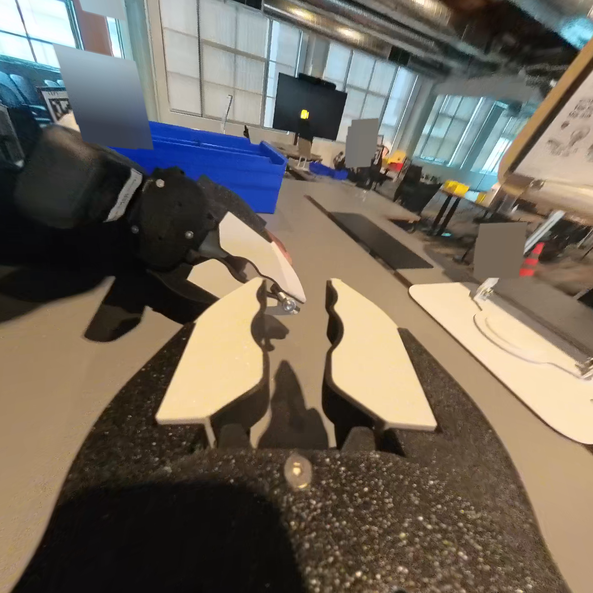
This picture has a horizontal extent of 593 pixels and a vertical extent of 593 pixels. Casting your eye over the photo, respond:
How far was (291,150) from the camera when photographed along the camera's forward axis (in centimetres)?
425.3

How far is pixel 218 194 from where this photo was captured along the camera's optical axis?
19.0 cm

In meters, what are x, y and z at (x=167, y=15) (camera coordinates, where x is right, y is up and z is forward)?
(-2.449, 5.329, 4.715)

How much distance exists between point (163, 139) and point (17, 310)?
456mm

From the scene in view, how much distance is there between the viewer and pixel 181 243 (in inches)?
7.50

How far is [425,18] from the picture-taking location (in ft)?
12.99

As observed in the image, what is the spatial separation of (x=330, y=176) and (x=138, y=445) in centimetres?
378.3

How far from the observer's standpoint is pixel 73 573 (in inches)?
1.46

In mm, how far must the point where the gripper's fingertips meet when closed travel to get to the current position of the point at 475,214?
6034

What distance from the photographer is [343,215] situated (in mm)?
590

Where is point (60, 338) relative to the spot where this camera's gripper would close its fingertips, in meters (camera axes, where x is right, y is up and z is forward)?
(-0.185, -0.044, 0.053)

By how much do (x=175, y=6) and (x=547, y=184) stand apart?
736.7 centimetres

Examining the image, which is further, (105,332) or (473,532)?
(105,332)

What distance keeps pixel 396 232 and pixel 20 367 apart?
0.61m

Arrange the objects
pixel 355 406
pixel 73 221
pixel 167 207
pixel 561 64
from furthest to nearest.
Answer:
pixel 561 64, pixel 167 207, pixel 73 221, pixel 355 406

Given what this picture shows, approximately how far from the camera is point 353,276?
0.37 m

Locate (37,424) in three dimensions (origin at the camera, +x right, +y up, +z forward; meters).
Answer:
(-0.154, -0.076, 0.148)

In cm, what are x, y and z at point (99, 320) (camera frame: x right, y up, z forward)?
(-17.2, -2.1, 21.8)

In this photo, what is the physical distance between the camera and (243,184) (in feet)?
1.47

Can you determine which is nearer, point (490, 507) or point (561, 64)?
point (490, 507)

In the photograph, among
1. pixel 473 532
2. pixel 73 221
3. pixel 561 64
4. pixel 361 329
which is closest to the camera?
pixel 473 532

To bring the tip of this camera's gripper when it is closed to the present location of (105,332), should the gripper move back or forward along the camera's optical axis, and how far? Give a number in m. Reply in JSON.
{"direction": "forward", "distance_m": 0.067}

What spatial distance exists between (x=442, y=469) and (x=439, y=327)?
0.954ft

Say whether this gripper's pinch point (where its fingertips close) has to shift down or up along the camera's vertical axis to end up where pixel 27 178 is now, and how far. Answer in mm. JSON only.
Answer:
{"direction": "up", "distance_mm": 39}

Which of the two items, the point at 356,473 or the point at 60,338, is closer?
the point at 356,473

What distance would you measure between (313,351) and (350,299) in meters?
0.14

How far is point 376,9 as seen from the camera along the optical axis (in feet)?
12.59
